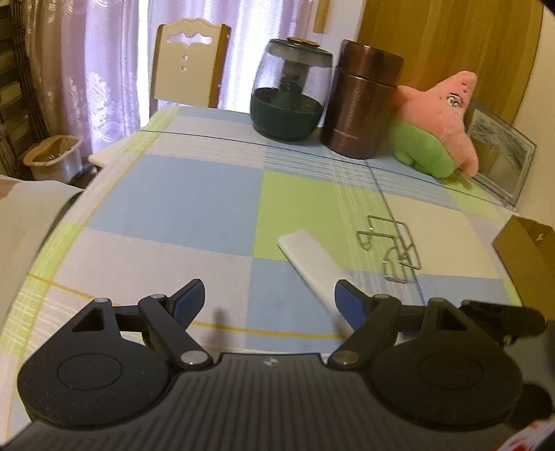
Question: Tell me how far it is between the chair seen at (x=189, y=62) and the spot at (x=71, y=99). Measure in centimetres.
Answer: 92.4 centimetres

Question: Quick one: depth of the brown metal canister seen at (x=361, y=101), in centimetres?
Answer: 35.7 centimetres

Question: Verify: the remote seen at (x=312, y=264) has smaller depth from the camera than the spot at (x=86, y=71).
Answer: yes

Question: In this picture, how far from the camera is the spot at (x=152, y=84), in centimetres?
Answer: 100.0 centimetres

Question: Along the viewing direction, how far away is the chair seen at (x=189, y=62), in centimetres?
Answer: 88.6 centimetres

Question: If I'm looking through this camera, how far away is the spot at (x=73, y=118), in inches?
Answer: 47.2 inches

